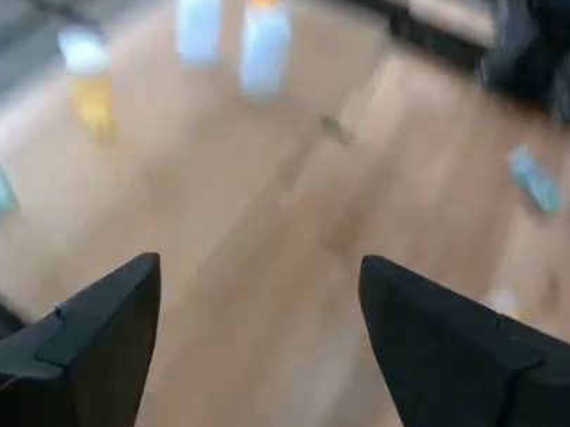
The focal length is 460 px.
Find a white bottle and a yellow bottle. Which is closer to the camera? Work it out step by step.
White bottle: at (201, 0), depth ≈ 33.6 cm
Yellow bottle: at (81, 47), depth ≈ 28.4 cm
Compare the depths: 28.4 < 33.6
Answer: yellow bottle
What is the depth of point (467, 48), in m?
0.660
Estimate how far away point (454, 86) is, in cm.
62.3
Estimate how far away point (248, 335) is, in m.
0.402
